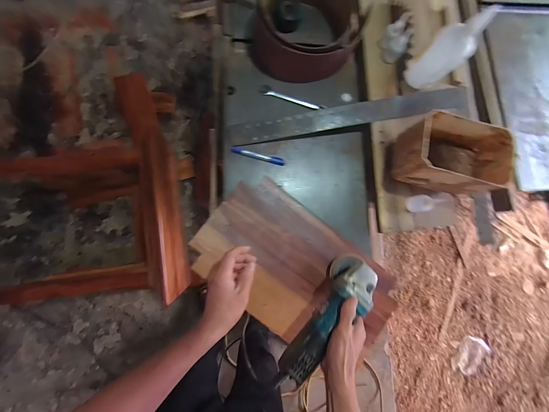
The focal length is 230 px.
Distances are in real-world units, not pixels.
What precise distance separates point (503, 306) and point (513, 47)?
166.0 centimetres

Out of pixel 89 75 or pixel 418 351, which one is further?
pixel 418 351

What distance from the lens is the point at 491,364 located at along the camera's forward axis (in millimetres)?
1599

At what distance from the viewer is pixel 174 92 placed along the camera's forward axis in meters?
1.314

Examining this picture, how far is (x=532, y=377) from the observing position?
162.7 centimetres

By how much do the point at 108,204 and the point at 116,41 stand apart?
3.059 ft

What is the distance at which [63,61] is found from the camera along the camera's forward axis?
1.249 m

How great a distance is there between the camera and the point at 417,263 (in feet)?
5.275

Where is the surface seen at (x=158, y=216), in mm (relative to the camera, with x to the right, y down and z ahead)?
(-425, 39, 862)

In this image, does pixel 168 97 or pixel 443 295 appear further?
pixel 443 295

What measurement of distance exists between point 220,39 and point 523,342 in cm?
254.6

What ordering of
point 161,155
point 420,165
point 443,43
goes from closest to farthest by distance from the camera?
point 420,165 < point 443,43 < point 161,155

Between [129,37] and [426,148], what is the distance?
1.622 metres

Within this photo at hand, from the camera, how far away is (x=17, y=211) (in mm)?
1180

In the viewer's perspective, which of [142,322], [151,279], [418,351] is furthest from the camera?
[418,351]

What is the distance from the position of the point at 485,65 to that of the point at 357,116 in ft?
2.062

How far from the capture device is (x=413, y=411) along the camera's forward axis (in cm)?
148.8

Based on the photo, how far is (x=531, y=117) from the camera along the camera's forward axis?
888 millimetres

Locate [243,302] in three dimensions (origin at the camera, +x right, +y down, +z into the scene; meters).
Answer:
(-0.050, 0.159, 0.385)

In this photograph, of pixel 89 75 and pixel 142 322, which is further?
pixel 89 75

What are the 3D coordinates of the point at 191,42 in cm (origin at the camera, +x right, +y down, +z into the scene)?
(-48.2, -94.4, 135.7)

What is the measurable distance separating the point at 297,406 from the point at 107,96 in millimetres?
1932

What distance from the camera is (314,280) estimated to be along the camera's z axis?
546 millimetres
